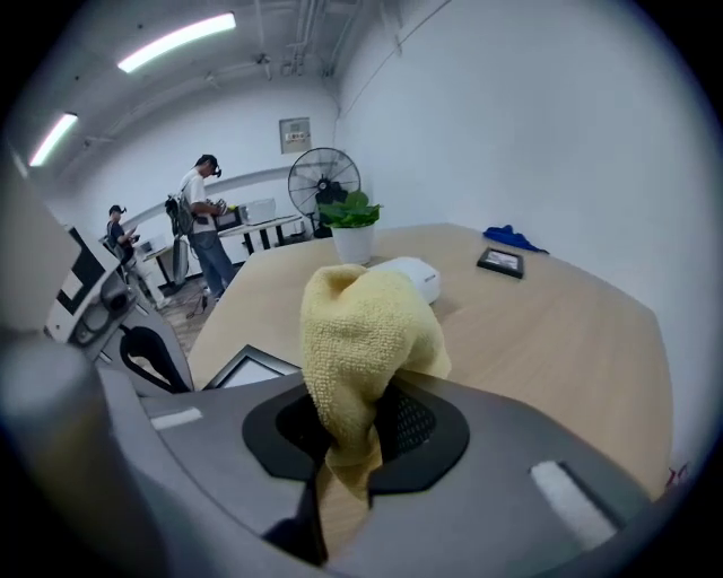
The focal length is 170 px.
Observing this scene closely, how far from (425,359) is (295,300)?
0.265 metres

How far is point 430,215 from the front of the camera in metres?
1.032

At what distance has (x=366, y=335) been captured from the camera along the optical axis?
7.1 centimetres

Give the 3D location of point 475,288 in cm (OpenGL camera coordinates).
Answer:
(21.7, -1.1, -29.4)

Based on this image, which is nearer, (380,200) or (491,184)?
(491,184)

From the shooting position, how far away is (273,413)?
0.155 ft

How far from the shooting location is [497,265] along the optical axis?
35.0 centimetres

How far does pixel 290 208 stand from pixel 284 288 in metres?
2.788

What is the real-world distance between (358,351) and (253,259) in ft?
2.109

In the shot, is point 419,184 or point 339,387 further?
point 419,184

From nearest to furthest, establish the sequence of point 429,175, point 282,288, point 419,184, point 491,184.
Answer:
point 282,288 → point 491,184 → point 429,175 → point 419,184

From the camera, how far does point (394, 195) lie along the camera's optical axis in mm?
1366

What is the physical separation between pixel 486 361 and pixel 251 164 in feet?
10.789

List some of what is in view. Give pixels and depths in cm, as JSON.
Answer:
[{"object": "yellow cloth", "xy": [364, 329], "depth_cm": 7.2}]

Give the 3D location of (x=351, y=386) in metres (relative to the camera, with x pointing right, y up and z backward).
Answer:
(-0.004, -0.045, -0.067)

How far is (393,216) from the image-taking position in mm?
1474

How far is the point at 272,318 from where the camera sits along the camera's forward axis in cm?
25.9

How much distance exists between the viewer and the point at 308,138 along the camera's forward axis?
2.194 m
